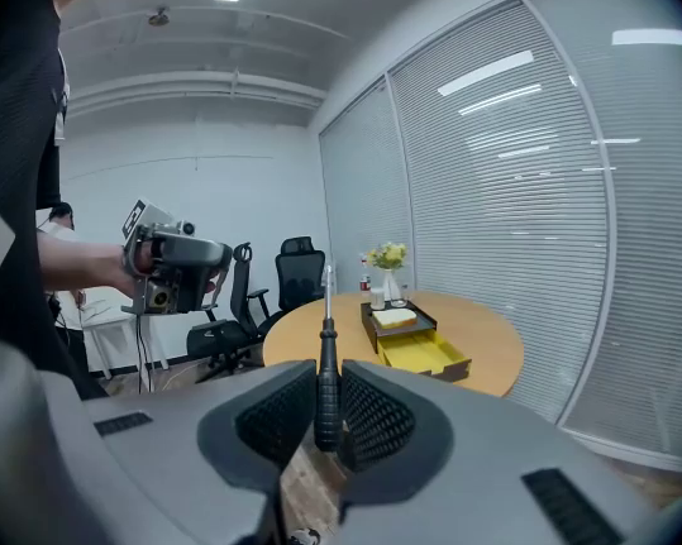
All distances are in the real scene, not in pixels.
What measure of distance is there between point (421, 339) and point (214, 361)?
188.0 cm

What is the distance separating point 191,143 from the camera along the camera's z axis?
4.708 feet

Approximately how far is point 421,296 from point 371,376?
3.551 feet

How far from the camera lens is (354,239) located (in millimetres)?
1788

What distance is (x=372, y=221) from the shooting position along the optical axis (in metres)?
1.55

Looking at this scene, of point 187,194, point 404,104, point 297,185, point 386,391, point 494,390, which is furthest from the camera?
point 297,185

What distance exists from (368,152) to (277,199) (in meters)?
1.12

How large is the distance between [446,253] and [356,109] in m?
1.50

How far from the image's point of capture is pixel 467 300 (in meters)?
0.90

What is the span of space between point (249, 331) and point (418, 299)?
122.4cm

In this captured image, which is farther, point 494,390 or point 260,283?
point 260,283

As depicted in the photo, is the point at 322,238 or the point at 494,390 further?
the point at 322,238

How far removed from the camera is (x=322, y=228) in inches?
85.94

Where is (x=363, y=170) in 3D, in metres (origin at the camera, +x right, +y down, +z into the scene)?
(0.203, -0.887, 1.517)

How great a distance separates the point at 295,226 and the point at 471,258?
5.796 feet

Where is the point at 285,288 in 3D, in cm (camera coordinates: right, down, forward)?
(-55.2, 16.5, 183.4)

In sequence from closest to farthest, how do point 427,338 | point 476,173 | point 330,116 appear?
point 427,338 → point 476,173 → point 330,116

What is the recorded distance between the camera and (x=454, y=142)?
858 mm

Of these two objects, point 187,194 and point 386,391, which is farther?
point 187,194

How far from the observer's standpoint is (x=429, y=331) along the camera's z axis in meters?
0.59

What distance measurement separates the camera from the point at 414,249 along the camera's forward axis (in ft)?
4.14

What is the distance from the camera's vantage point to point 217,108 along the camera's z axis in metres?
1.49

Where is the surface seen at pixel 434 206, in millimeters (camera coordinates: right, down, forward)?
(581, -403, 1074)
